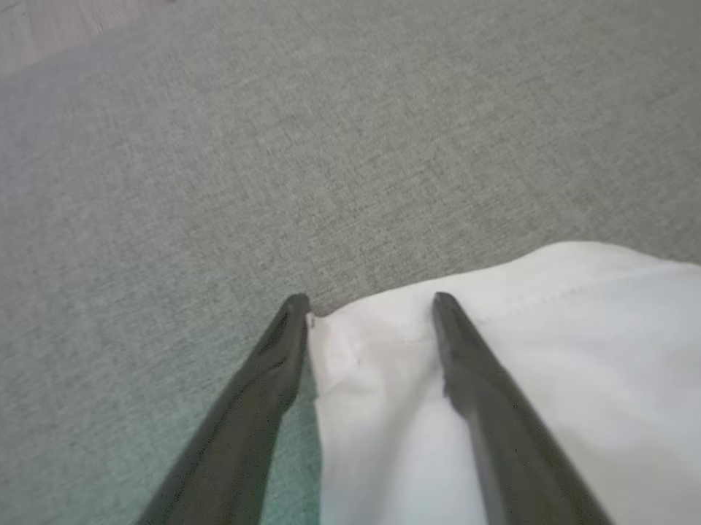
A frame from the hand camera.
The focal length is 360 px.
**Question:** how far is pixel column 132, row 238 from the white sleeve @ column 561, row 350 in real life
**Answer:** Roughly 15 centimetres.

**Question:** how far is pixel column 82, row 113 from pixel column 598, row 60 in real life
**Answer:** Roughly 22 centimetres.

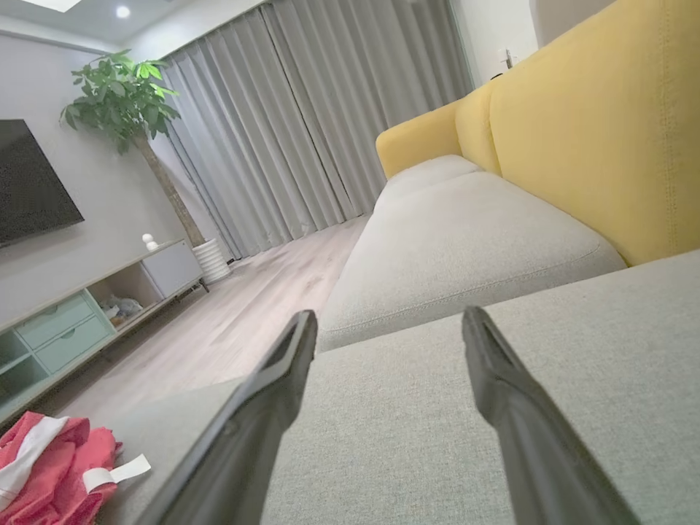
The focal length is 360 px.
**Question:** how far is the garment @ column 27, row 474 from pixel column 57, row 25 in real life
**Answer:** Roughly 395 centimetres.

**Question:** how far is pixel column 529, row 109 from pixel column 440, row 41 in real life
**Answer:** Roughly 286 centimetres.

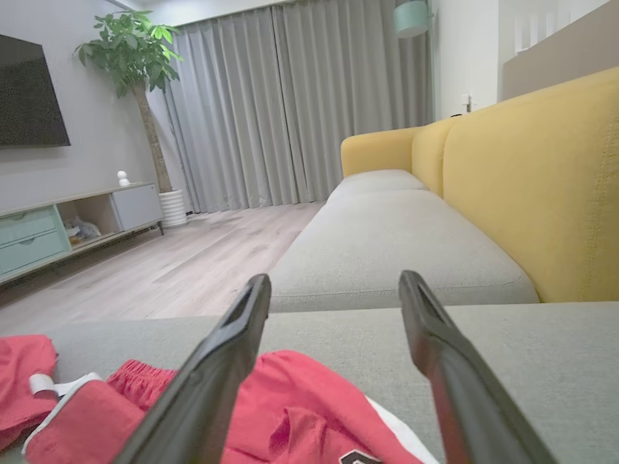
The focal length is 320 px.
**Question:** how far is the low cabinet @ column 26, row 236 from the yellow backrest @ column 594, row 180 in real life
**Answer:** Roughly 259 centimetres.

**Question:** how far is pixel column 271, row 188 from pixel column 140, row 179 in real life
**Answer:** Roughly 137 centimetres.

